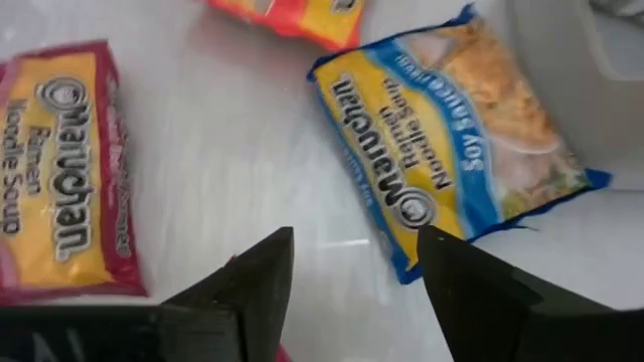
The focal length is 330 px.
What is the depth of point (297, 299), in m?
0.17
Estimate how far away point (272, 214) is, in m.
0.18
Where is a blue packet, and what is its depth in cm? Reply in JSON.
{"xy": [454, 191], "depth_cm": 15.9}
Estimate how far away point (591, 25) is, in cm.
16.2
